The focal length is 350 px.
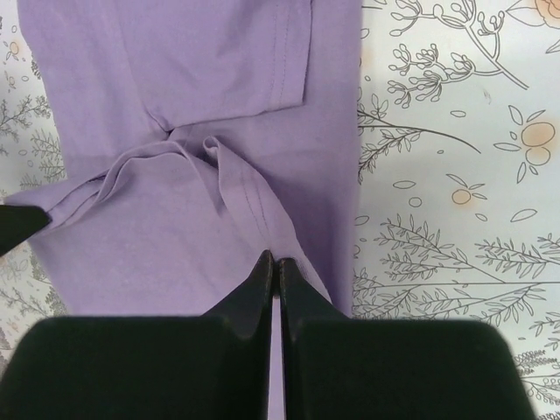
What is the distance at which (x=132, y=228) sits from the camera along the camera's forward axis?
239mm

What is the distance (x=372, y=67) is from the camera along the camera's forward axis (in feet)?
0.573

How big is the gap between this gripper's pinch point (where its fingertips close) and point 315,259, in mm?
61

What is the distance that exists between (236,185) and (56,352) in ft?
0.535

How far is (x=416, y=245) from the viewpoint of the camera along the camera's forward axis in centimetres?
19.1

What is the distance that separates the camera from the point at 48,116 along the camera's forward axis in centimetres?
27.0

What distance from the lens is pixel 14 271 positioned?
35.0 cm

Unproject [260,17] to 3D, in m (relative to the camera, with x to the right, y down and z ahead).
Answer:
(-0.010, -0.102, 0.178)

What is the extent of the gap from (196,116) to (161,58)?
4.1 cm

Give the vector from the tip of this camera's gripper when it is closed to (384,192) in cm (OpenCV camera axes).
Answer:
(5.9, -3.1, 4.0)

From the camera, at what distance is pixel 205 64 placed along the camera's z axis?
0.632 ft

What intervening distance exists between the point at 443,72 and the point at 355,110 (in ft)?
0.145

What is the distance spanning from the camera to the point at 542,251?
6.64 inches

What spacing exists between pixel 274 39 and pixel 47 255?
0.728ft

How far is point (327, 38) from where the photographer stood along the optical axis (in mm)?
173

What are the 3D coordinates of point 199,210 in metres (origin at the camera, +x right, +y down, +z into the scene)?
(-0.051, -0.002, 0.217)

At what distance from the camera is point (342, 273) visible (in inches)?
8.08

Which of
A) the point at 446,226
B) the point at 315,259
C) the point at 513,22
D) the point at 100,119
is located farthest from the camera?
the point at 100,119

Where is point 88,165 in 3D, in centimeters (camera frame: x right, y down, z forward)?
(-13.8, -3.5, 24.6)

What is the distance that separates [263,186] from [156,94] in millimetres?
90

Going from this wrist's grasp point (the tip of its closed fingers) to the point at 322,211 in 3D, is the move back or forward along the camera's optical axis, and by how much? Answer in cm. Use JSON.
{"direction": "forward", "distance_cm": 4.8}

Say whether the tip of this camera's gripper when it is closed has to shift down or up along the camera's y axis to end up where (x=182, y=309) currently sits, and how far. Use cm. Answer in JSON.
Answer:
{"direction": "down", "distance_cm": 5.2}

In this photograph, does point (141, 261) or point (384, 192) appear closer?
point (384, 192)

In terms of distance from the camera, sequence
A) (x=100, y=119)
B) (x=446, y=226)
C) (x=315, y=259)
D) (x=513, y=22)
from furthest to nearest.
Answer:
(x=100, y=119), (x=315, y=259), (x=446, y=226), (x=513, y=22)

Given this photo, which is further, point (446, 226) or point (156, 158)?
point (156, 158)

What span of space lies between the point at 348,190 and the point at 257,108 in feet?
0.222
